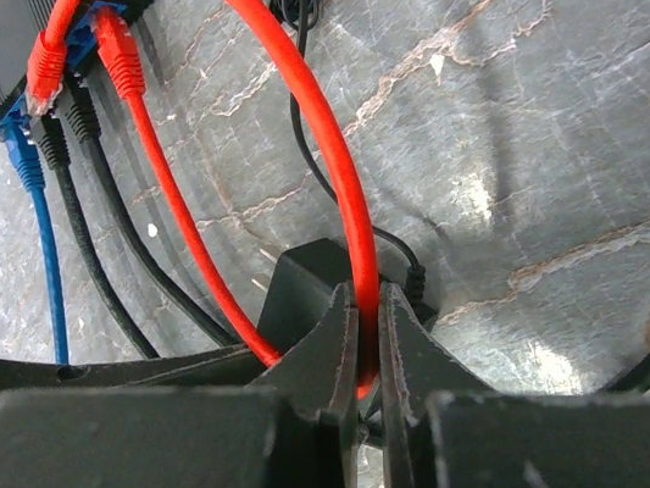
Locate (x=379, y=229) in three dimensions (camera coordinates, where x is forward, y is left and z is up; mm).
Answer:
(172, -18, 5)

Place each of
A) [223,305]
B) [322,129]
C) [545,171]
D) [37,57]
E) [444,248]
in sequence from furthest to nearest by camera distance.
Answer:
[37,57] > [223,305] > [444,248] > [545,171] > [322,129]

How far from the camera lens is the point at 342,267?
172 mm

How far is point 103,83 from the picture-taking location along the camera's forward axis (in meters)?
0.251

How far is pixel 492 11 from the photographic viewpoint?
0.446 ft

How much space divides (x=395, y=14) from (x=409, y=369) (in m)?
0.112

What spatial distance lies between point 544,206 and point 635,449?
0.387 feet

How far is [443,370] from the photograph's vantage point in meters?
0.084

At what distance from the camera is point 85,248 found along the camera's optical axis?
0.268 meters

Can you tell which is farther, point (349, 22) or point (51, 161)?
point (51, 161)

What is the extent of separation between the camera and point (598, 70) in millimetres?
123

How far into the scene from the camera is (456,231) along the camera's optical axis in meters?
0.156

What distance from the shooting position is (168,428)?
0.034 metres

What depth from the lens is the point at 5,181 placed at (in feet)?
1.085

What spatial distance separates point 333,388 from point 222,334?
15.7cm

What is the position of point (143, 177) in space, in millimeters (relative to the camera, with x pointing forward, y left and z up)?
(247, 81, 30)

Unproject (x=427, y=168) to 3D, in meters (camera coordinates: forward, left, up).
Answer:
(0.157, -0.031, 0.023)

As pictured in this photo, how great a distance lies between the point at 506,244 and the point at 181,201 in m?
0.124

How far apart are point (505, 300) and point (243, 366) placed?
9.3 cm

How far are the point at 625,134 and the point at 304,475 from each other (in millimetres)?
117

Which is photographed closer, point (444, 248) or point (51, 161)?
point (444, 248)

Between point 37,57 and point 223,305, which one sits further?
point 37,57

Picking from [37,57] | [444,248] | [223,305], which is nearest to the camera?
[444,248]
